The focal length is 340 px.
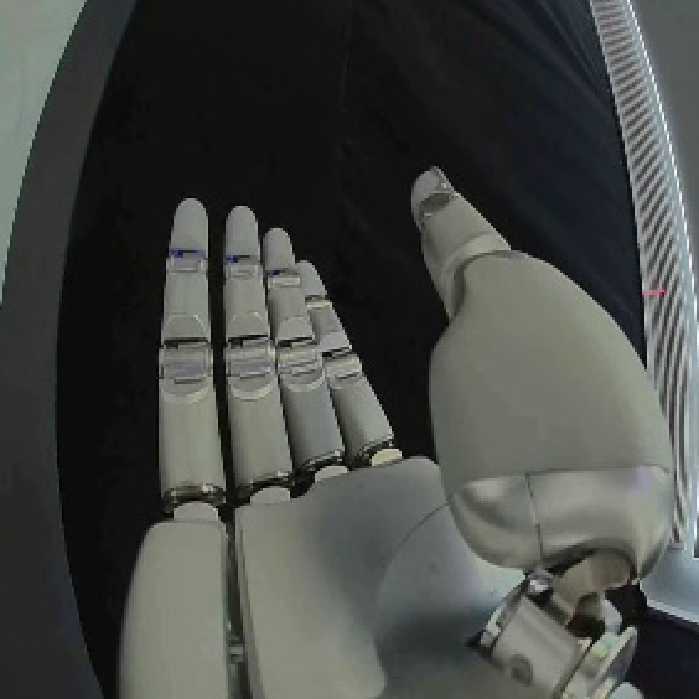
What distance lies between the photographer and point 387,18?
64.7 centimetres

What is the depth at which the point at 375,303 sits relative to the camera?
2.036ft

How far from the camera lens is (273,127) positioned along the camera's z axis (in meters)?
0.550

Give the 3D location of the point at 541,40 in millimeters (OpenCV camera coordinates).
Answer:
(699, -907, 866)

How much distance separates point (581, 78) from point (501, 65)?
21.87 inches

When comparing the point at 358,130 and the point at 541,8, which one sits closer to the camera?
the point at 358,130

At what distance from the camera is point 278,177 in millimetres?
554

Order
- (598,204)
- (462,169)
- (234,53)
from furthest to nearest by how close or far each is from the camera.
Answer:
1. (598,204)
2. (462,169)
3. (234,53)

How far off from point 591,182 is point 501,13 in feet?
1.935

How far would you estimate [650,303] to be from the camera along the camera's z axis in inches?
37.96

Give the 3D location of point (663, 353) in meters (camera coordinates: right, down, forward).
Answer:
(1.196, 0.074, 0.929)

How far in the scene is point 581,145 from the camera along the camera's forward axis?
906mm

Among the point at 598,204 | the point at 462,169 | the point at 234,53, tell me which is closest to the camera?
the point at 234,53

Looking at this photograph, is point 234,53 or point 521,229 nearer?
point 234,53

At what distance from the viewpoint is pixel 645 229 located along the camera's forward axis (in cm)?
97.7

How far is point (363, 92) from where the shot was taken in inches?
24.39

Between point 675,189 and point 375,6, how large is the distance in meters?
1.395

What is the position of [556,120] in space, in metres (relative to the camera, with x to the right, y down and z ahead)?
(0.692, -0.606, 0.859)

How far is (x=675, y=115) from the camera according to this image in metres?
0.859

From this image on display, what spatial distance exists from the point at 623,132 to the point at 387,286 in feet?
4.548

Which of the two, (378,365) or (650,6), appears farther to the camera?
(650,6)

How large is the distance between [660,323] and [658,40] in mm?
1172

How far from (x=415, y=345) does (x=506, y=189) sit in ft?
1.454
